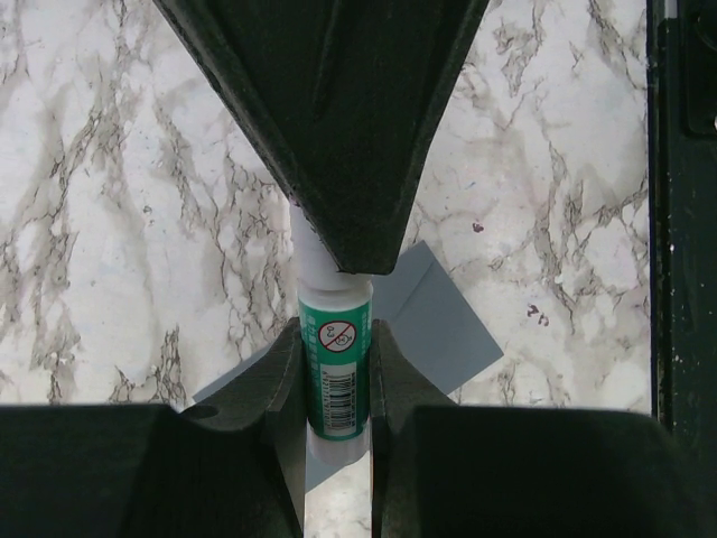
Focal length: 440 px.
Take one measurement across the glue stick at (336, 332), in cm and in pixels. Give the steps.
True size ≈ 1.8 cm
Opposite edges: (302, 335), (370, 330)
Size in the image = √((370 - 302)² + (335 - 330)²) = 68 px
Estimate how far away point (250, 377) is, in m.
0.093
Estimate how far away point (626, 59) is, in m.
0.380
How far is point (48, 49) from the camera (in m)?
0.396
